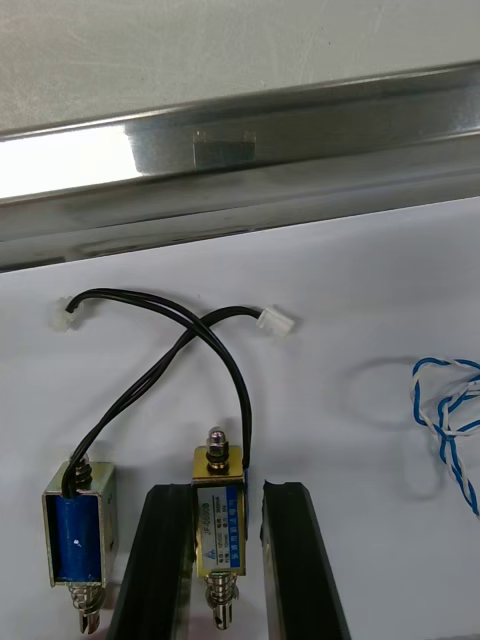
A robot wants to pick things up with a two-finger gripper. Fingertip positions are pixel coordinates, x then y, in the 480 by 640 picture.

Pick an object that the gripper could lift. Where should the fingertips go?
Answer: [[162, 529], [282, 518]]

